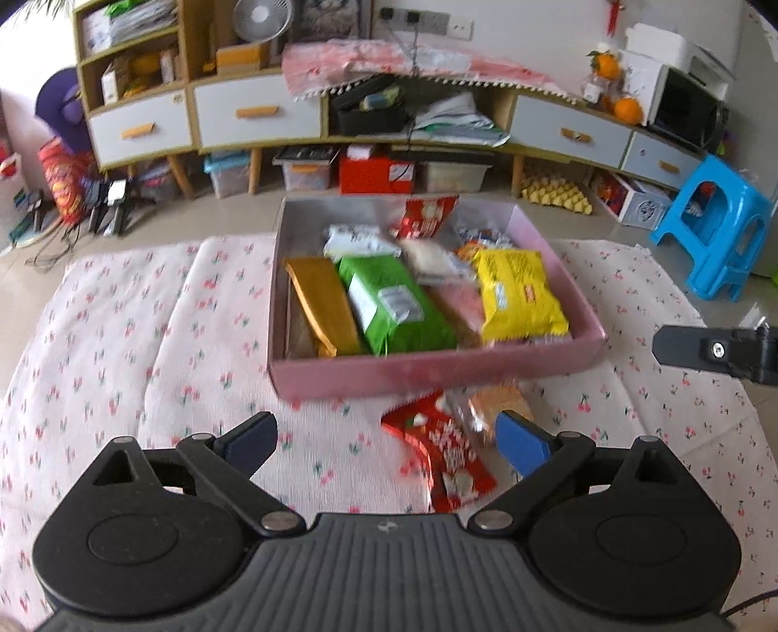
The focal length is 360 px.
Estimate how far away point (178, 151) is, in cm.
86.9
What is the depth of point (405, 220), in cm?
33.3
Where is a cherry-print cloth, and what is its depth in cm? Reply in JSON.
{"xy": [146, 341], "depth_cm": 26.2}
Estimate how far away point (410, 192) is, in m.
1.070
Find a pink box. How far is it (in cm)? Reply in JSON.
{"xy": [438, 372], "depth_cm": 23.3}
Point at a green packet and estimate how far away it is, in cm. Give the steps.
Position in the image: (394, 302)
Opposite edges: (358, 321), (423, 291)
Span in the image = sqrt((423 - 358)^2 + (321 - 291)^2) = 72 px
Physical span: about 5.1 cm
Depth = focal length * physical span / span in the image = 360 * 5.1 / 72 = 25.5 cm
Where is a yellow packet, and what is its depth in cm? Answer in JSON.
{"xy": [518, 292], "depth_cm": 25.0}
